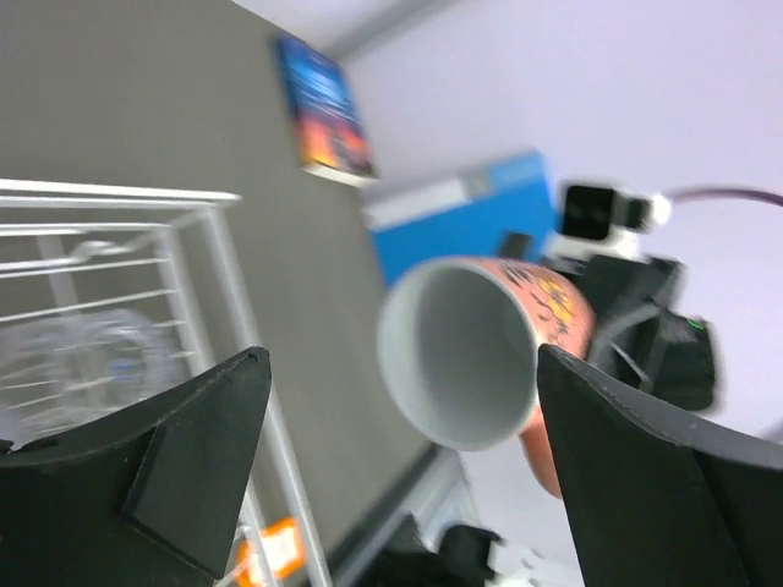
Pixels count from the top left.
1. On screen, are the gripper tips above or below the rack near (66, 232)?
Below.
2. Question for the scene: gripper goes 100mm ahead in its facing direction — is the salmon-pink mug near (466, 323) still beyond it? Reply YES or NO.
NO.
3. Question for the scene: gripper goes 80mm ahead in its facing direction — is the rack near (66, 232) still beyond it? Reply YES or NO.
YES.
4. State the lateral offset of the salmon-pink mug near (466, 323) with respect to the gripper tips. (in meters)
0.033m right.
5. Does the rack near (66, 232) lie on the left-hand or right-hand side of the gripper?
Left.
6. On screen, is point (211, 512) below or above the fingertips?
Below.
